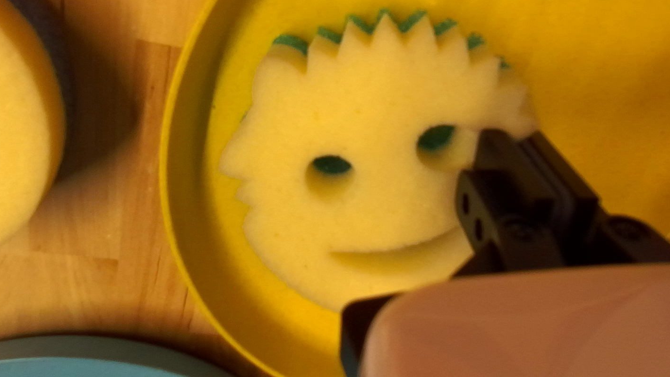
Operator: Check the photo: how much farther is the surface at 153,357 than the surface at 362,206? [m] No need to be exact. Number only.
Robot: 0.05
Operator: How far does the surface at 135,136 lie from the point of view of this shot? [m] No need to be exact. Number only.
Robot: 0.18
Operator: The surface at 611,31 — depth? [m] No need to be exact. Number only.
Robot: 0.19
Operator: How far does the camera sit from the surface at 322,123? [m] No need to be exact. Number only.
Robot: 0.15
